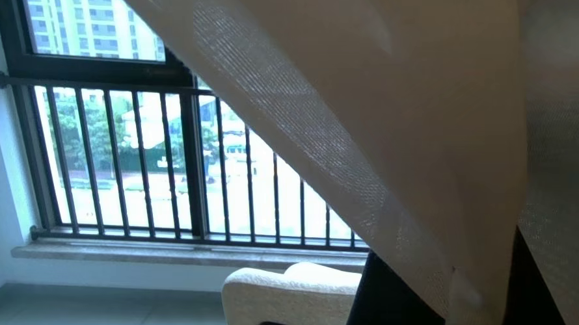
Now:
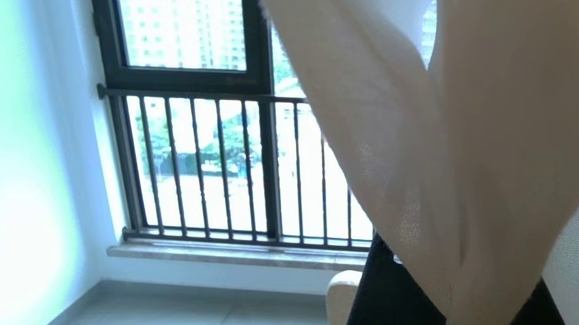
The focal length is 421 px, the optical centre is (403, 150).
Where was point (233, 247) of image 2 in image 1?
[155, 246]
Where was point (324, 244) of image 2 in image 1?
[252, 241]
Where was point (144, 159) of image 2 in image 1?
[55, 153]
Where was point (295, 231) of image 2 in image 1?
[221, 228]
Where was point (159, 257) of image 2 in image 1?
[71, 257]
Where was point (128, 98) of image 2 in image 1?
[35, 88]
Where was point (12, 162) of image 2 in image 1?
out of view
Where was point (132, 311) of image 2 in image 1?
[38, 315]
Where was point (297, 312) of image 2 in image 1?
[221, 312]
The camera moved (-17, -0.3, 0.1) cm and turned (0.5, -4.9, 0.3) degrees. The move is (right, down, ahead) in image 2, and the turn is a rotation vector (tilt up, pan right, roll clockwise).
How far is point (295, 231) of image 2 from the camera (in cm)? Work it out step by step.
Same point in image 1: (221, 228)
Lens distortion: small
Corrected for the turn = (221, 228) rotated by (-0.5, 4.9, -0.3) degrees = (262, 230)
Parallax in x = 262 - 295 = -33 px
Pixels from centre = 262 - 403 = -141 px
Depth = (focal length * move right - pixels from centre * move ahead) / parallax = (421 * (-17) - (-141) * 0.1) / (-33) = (-7157 - (-14.1)) / (-33) = -7142.9 / (-33) = 216.5 cm
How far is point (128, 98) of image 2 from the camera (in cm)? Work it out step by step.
Same point in image 1: (35, 88)
Lens distortion: too large to triangulate
Depth by eye ~ 203.4 cm
